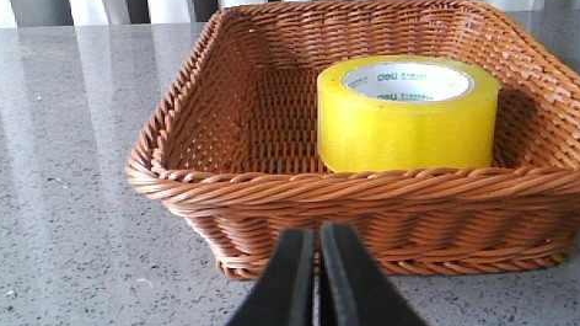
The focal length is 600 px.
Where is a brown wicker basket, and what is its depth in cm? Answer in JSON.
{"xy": [225, 153], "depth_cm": 36.8}
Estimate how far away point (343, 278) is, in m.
0.089
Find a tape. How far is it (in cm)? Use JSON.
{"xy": [392, 110], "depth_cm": 32.4}
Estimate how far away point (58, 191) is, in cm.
38.1
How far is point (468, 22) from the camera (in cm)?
52.9
